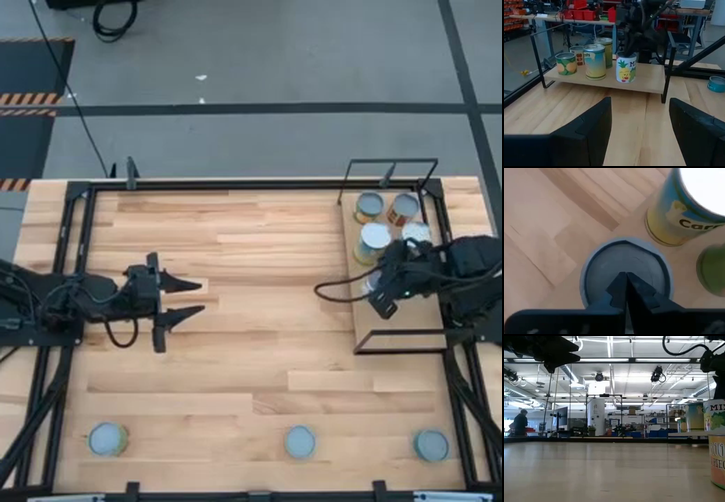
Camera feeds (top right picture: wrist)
The distance separating the pineapple-labelled can at <626, 69> from the fingertips is 374 mm.
